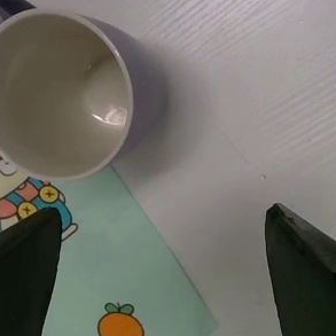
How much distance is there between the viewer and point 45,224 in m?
0.130

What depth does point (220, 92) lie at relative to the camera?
0.297m

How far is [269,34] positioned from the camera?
0.283 metres

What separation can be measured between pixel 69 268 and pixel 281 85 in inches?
8.09

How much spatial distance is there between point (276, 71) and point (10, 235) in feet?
0.714

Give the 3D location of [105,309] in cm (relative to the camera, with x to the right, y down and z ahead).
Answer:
(-4.7, 10.7, 34.8)

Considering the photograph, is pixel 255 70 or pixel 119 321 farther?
pixel 119 321

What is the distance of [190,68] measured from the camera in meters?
0.299

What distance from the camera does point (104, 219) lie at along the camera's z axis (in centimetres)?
33.4

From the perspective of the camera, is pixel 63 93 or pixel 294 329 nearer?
pixel 294 329

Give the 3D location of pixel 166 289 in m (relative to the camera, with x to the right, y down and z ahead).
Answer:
(-0.001, 0.089, 0.334)

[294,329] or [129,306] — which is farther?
[129,306]

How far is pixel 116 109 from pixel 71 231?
0.098 meters

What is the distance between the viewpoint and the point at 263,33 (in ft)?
0.932

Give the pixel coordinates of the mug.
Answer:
(51, 95)

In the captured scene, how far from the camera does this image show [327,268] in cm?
8.9

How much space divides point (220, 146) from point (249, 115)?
28mm

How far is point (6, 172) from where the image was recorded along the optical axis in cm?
34.4
